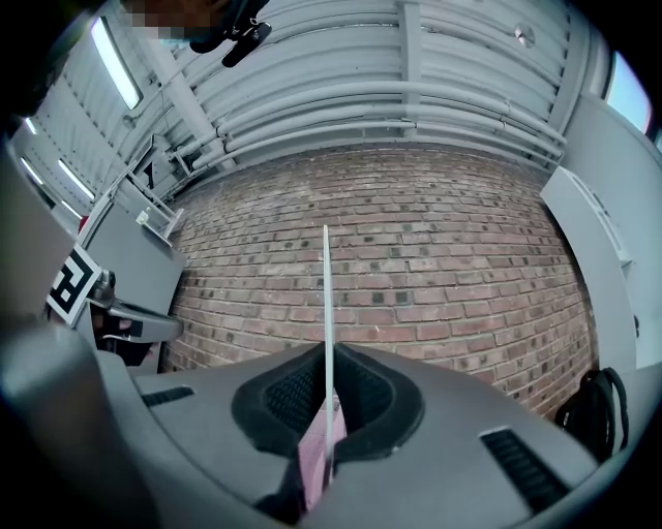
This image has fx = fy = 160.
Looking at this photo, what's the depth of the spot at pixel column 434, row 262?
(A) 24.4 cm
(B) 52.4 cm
(B) 52.4 cm
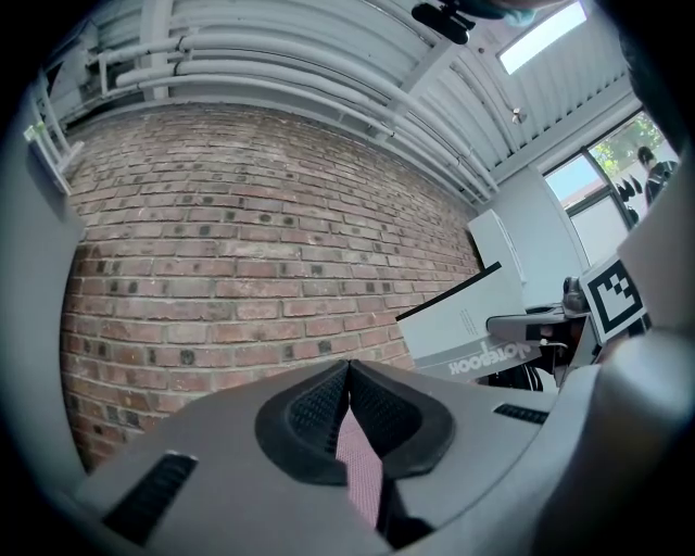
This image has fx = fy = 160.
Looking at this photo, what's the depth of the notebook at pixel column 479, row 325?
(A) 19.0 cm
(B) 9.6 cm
(A) 19.0 cm
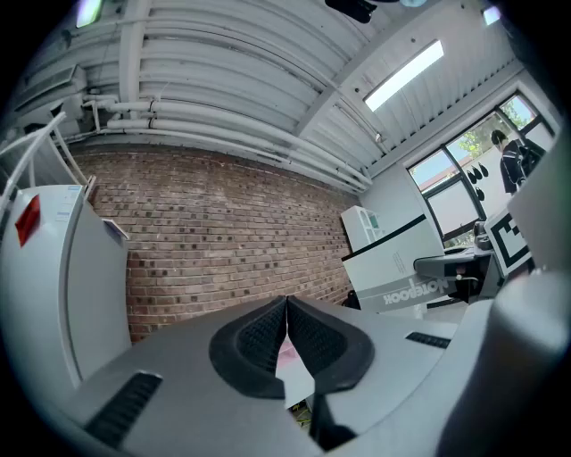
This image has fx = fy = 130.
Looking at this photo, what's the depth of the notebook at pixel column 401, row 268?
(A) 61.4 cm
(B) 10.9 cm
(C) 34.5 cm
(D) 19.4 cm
(D) 19.4 cm
